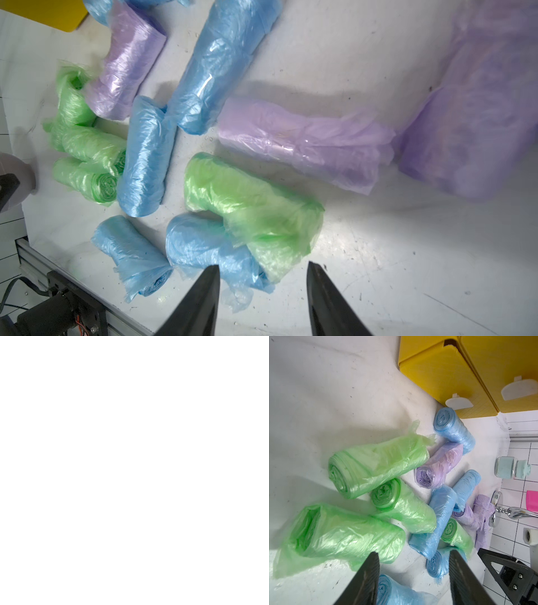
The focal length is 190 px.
distance from camera to the green roll at 253,215?
~121 mm
How far from the camera would you say the blue roll at 203,248 is?
~150 mm
From the camera, how far is the surface at 223,308?
~195 mm
Camera-to-surface at 263,143 range?
~120 mm
Which has more distance from the camera: the surface at 47,282 or the surface at 64,172?
the surface at 47,282
What's the distance from my viewpoint to the surface at 361,69?
~118 mm
How far away does the surface at 117,155 sit from the point where this was shot?
~192 mm
How far do you reckon the green roll at 253,215 is from the blue roll at 203,248?
~59 mm
